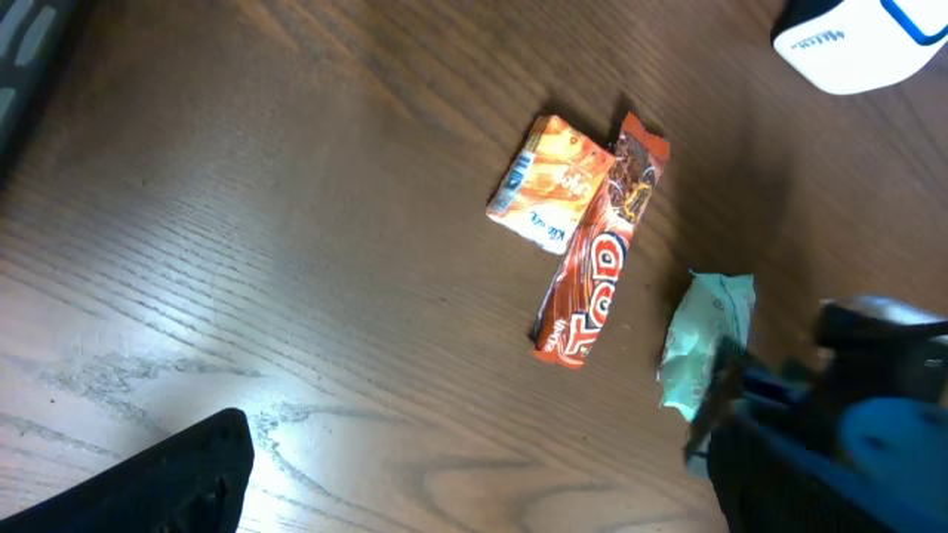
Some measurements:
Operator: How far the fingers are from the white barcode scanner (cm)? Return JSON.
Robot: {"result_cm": 37.7}
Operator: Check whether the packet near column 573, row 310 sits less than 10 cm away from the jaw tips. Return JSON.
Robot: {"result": false}
